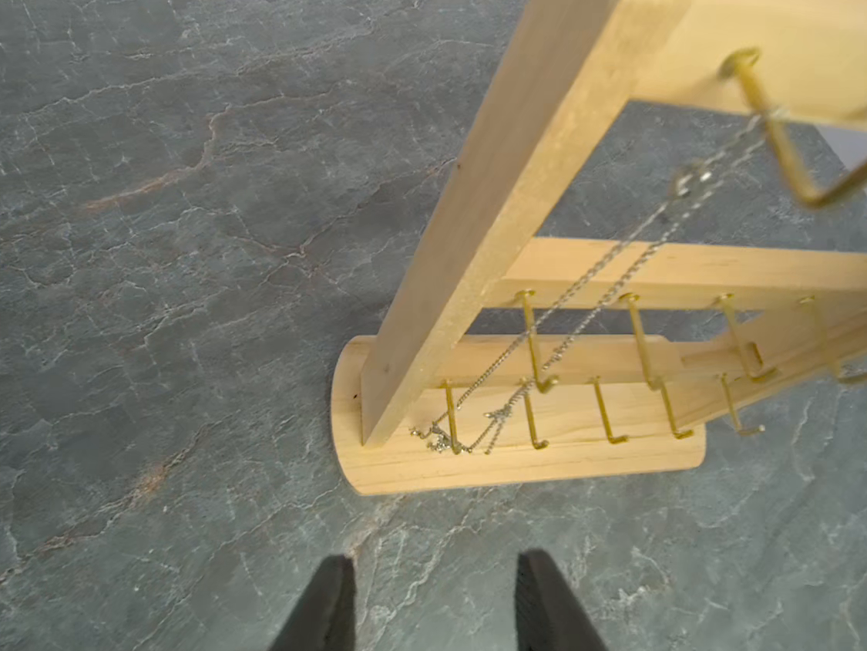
Aiming the tool tip at the wooden stand at (669, 19) without moving forward requires 4 cm right and 9 cm up.
The camera sees the wooden stand at (669, 19) at a depth of 8 cm.
